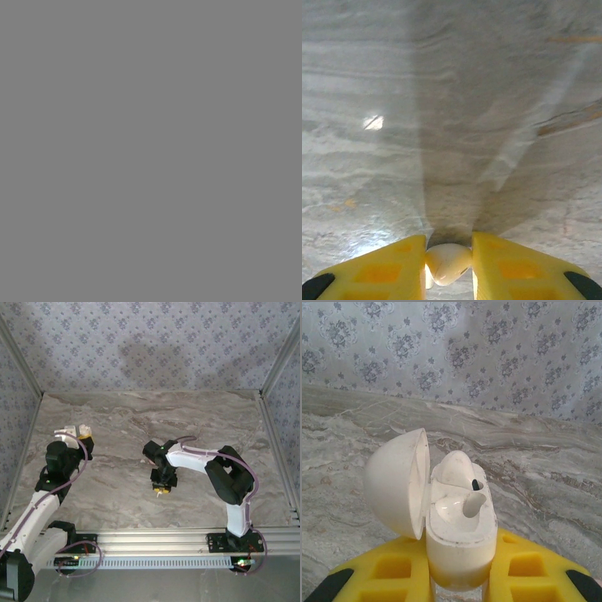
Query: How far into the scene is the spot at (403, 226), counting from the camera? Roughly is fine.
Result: 9 cm.
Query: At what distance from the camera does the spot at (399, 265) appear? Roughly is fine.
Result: 7 cm from the camera.
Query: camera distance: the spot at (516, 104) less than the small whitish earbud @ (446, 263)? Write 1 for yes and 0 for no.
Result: 1
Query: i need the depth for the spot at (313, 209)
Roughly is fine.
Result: Maybe 9 cm.
